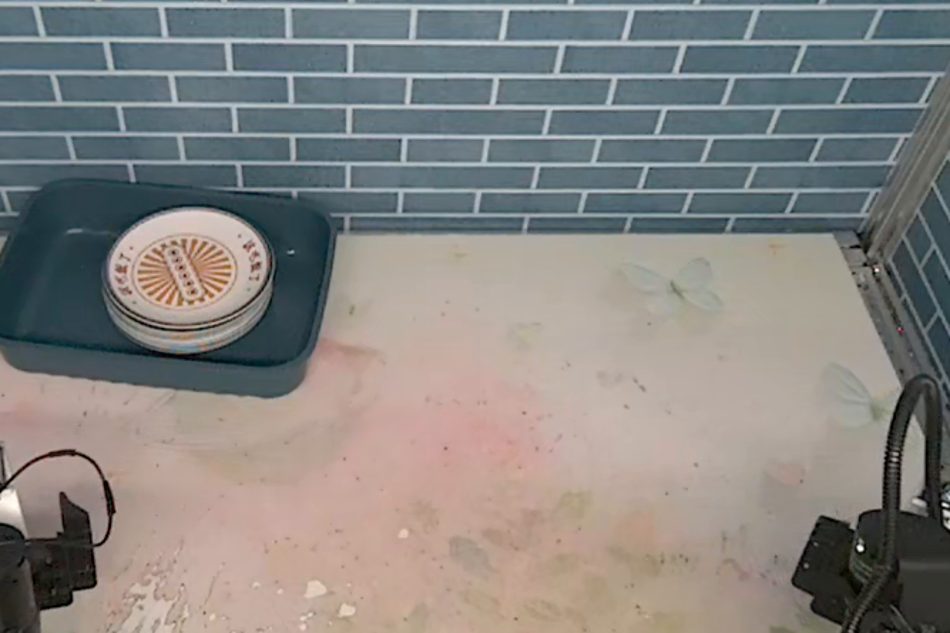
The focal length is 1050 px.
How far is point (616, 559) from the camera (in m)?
0.981
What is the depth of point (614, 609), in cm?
94.5
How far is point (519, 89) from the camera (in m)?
1.126
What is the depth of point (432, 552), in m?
0.985
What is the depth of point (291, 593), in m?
0.959
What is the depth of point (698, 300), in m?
1.200
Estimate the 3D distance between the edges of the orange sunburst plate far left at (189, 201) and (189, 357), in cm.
19.0
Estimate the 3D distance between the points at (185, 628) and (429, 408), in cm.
33.7
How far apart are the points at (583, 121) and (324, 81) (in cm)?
29.1
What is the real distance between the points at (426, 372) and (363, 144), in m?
0.271
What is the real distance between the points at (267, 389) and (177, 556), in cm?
20.2
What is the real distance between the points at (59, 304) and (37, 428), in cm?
15.8
